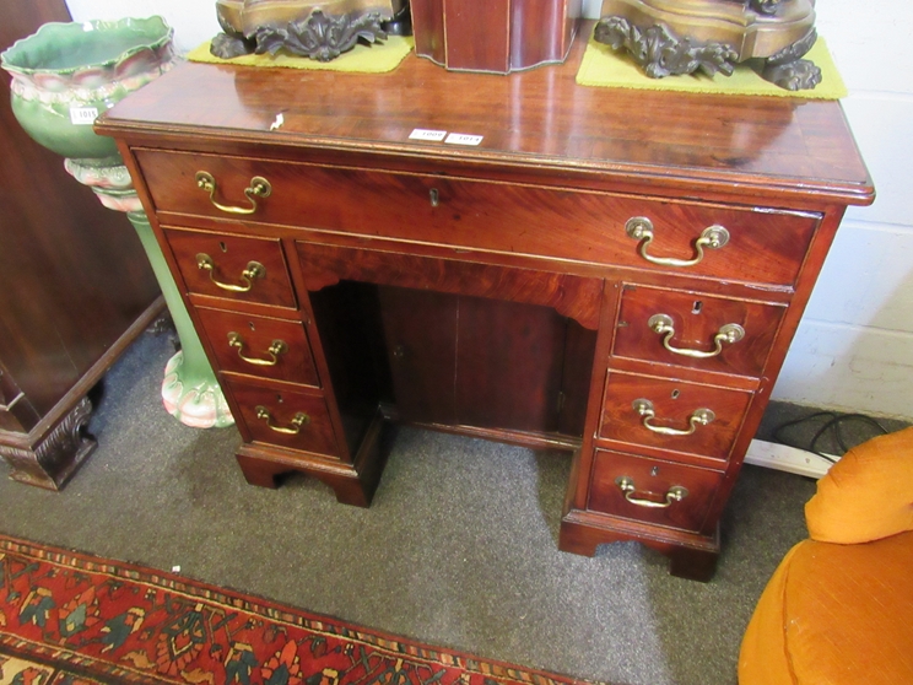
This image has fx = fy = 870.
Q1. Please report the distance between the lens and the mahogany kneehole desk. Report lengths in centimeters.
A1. 111.3

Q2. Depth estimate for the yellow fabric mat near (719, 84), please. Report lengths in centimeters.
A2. 108.3

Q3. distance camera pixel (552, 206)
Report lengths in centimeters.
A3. 102.7

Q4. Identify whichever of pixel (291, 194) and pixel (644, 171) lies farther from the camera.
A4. pixel (291, 194)

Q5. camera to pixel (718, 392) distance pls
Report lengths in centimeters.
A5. 114.5

